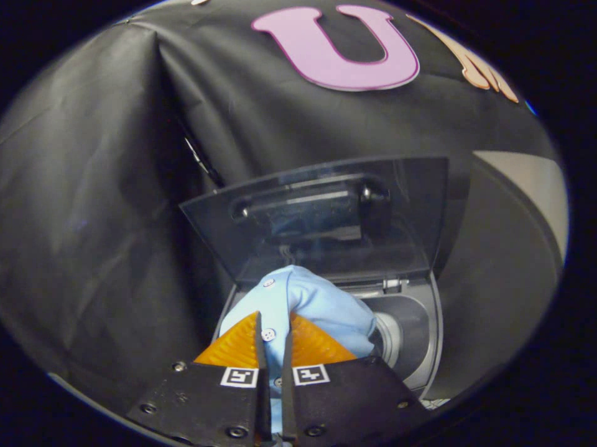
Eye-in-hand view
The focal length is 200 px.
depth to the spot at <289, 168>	0.435 metres
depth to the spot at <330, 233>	0.256 metres
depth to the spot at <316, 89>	0.301 metres
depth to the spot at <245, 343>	0.089 metres
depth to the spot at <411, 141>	0.343 metres
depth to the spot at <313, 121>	0.352 metres
